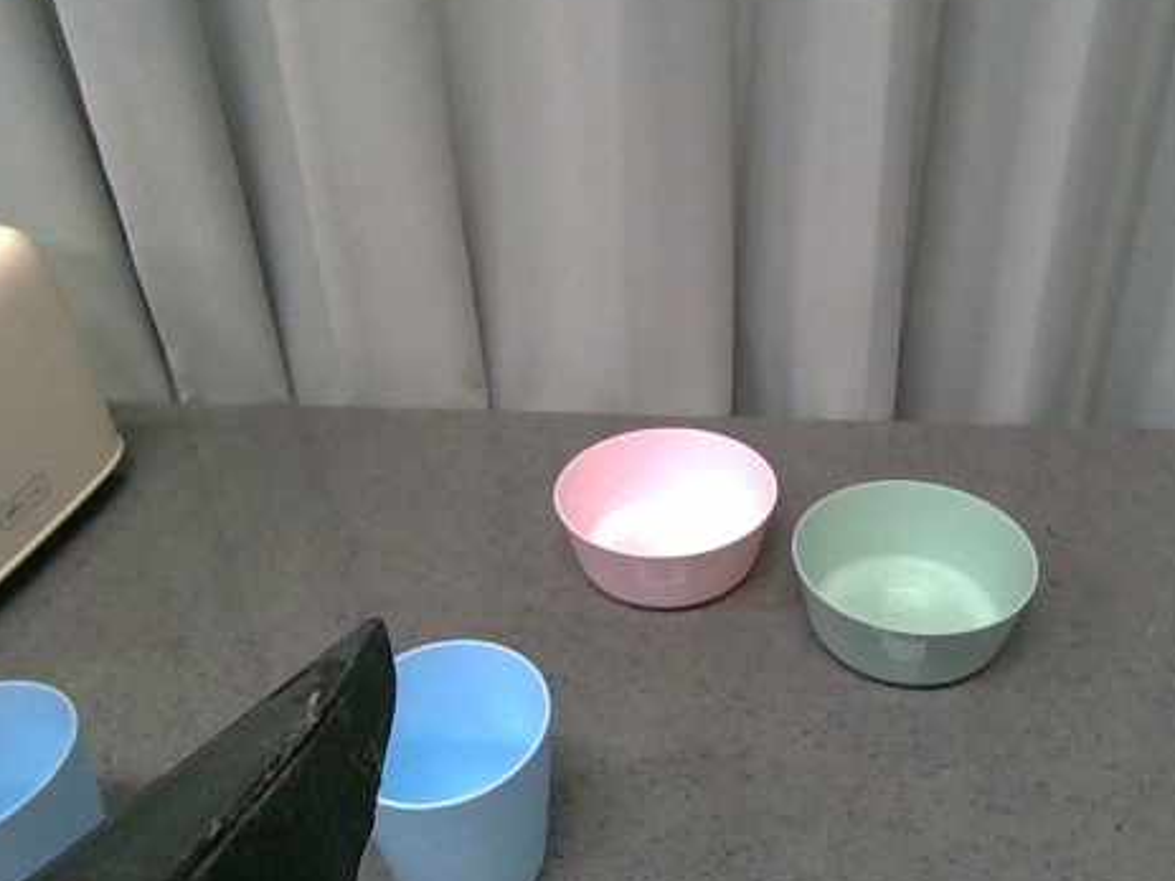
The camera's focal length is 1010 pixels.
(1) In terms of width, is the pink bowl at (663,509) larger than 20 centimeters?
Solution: No
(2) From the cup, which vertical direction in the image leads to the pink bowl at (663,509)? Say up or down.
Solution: up
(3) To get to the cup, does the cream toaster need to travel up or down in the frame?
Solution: down
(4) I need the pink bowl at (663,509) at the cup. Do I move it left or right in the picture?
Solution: left
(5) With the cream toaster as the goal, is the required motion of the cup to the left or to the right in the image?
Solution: left
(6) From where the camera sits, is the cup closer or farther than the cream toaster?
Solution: closer
